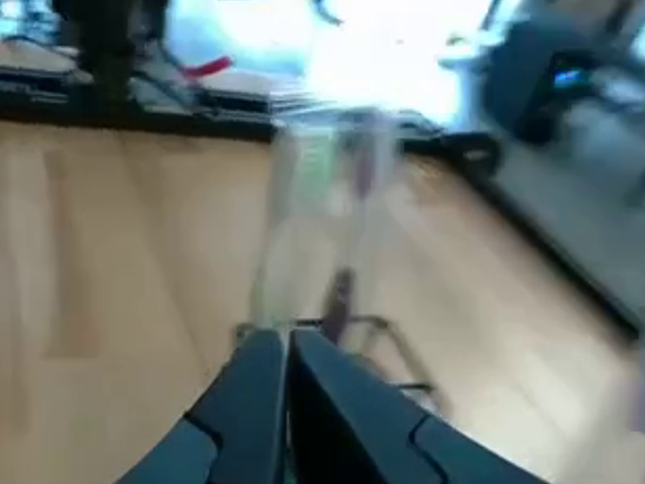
Estimate the camera's range to the spot at [258, 445]. Answer in cm.
6.8 centimetres
Estimate the real-world distance between the spot at [13, 172] and the spot at [405, 181]. Answer in cm.
36.3 centimetres
closer one? the spot at [405, 181] / the spot at [298, 221]
The spot at [298, 221]
How far from the camera would you say the spot at [254, 86] is (cm)?
71.5 centimetres
Depth to the spot at [434, 185], please. Answer in cm.
69.2 centimetres
